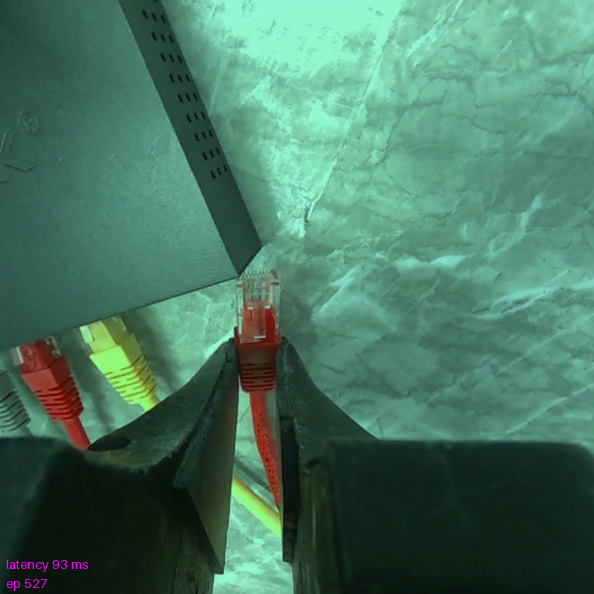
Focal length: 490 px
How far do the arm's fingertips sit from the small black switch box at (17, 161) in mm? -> 84
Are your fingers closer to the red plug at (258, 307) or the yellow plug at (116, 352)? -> red plug
